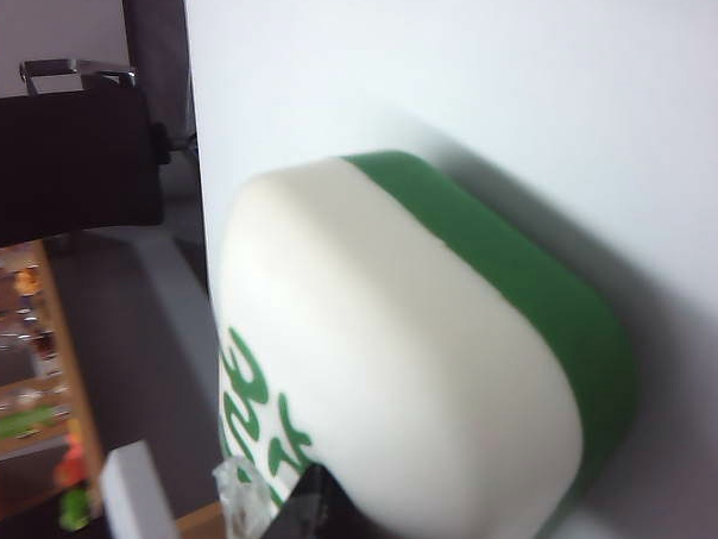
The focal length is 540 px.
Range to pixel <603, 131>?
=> 10.0 centimetres from the camera.
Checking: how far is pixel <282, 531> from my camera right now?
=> Estimated at 8.1 centimetres.
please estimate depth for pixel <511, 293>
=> 9.3 centimetres, roughly.
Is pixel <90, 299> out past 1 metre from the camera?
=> yes
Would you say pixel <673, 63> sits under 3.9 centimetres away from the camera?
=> no
